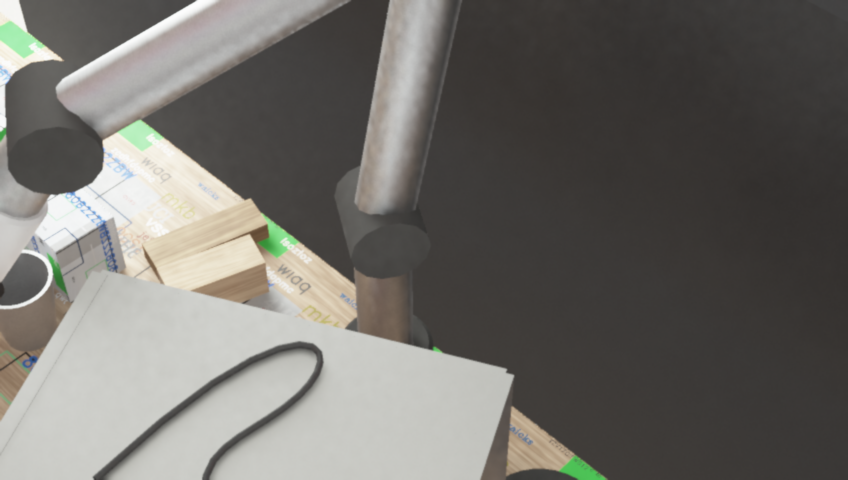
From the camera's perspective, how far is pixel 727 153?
1094mm

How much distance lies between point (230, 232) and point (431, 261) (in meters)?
0.26

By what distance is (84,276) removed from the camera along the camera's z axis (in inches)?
52.19

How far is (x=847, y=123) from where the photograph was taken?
0.99 m

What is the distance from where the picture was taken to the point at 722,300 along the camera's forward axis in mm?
1201

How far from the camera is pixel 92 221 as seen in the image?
4.276ft

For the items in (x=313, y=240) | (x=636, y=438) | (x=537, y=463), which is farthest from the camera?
(x=313, y=240)

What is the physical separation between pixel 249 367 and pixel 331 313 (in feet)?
1.47

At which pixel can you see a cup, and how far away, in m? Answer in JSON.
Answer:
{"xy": [32, 315], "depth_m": 1.253}

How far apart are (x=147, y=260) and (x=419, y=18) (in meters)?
0.52

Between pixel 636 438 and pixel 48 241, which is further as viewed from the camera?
pixel 636 438

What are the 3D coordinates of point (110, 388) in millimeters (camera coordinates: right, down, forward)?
(-194, 92, 868)

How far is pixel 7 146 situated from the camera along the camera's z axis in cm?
95.6

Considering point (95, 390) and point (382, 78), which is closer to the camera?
point (95, 390)

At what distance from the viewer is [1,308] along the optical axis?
1.23 metres

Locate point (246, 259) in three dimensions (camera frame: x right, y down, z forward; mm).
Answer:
(-167, 18, 1313)

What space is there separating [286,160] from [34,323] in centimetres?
46.1

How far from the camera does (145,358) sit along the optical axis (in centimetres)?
88.3
